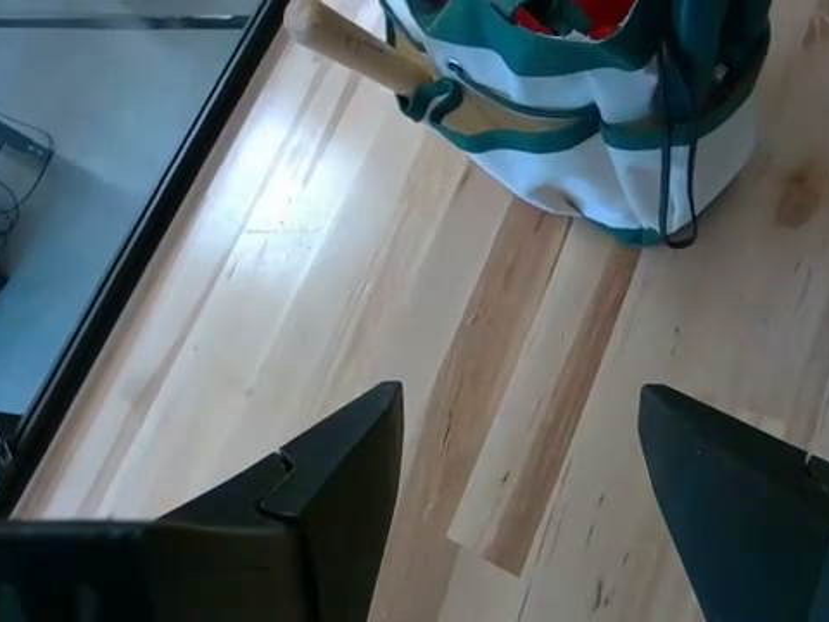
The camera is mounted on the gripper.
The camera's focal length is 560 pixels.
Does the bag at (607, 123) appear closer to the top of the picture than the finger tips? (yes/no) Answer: Yes.
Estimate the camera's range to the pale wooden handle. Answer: Along the camera's viewing axis, the pale wooden handle is 20.8 centimeters out.
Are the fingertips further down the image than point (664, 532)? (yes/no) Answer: No.
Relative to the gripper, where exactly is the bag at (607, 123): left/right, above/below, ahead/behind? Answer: Expressed in the hand's own frame, the displacement to the bag is 4.2 centimeters right, 5.2 centimeters up and 12.4 centimeters forward.
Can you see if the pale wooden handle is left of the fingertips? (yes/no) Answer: Yes.
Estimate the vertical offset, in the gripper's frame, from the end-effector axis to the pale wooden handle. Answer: In the gripper's own frame, the pale wooden handle's up/down displacement from the approach line is 8.6 centimeters up.
